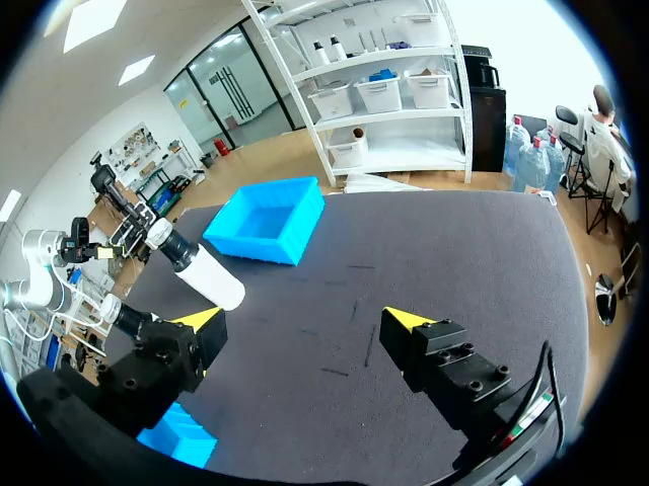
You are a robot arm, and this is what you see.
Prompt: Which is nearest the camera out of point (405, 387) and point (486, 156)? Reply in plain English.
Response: When point (405, 387) and point (486, 156) are compared by distance to the camera, the closer is point (405, 387).

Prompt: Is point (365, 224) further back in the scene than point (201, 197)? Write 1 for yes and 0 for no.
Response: 0

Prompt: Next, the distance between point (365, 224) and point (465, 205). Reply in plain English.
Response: A string stretched from point (365, 224) to point (465, 205) would measure 197 mm.

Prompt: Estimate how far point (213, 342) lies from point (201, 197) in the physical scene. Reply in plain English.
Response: The straight-line distance between point (201, 197) and point (213, 342) is 3373 mm.

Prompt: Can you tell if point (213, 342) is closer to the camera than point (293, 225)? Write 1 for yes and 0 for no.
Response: 1

